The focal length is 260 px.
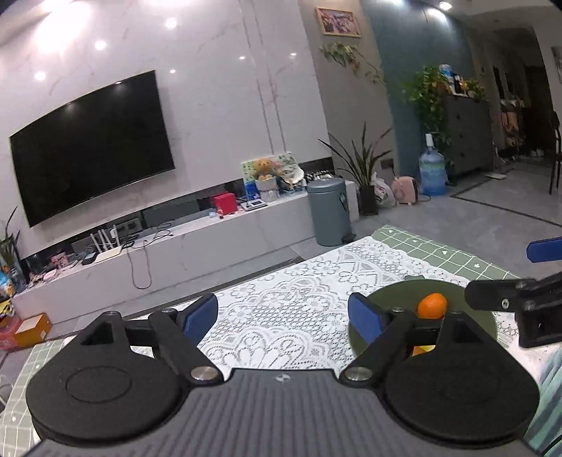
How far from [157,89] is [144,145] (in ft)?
1.26

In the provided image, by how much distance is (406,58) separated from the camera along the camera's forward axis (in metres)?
2.08

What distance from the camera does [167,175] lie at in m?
1.63

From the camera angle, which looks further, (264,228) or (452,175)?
(452,175)

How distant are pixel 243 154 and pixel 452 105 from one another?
2246mm

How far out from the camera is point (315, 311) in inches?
18.68

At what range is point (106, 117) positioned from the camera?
1.29 meters

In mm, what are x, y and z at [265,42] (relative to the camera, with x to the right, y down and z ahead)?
(-131, -1478, 1618)

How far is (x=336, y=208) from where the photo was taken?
160.4 centimetres

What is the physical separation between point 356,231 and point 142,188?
153.0 cm

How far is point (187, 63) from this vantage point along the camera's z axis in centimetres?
146.4

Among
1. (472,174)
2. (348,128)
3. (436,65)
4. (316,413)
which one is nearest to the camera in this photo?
(316,413)

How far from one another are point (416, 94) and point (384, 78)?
380 mm

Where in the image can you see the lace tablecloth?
(299, 309)

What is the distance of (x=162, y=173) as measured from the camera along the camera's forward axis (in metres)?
1.62

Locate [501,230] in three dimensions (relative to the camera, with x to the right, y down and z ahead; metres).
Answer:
(1.464, -0.027, 1.298)

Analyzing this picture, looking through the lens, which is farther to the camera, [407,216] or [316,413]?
[407,216]

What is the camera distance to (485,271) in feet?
1.41
